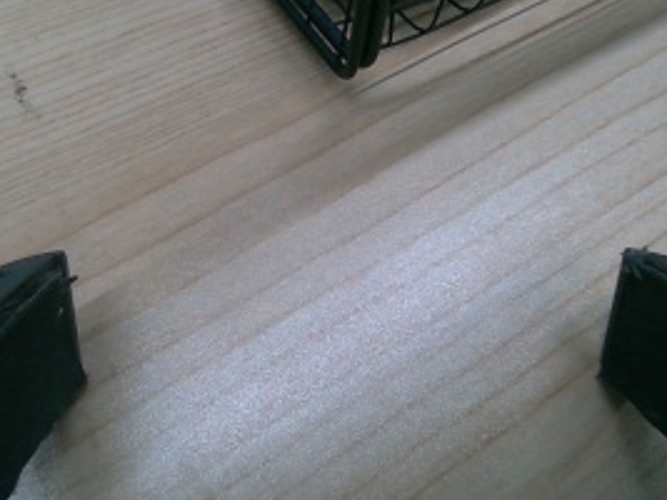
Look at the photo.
Question: The point at (261, 111) vs the point at (408, 413): how much deeper into the scene is the first? Use a full sentence.
Answer: The point at (261, 111) sits deeper in the scene than the point at (408, 413), by 0.026 m.

Question: Is the point at (528, 191) nearer to the camera than the point at (133, 363), or the other way round? Use a full sentence.
Answer: The nearer to the camera, of the point at (133, 363) and the point at (528, 191), is the point at (133, 363).

Question: Depth comparison between the point at (590, 113) and the point at (633, 456): which is farther? Use a full sentence.
Answer: Out of the point at (590, 113) and the point at (633, 456), the one further from the camera is the point at (590, 113).

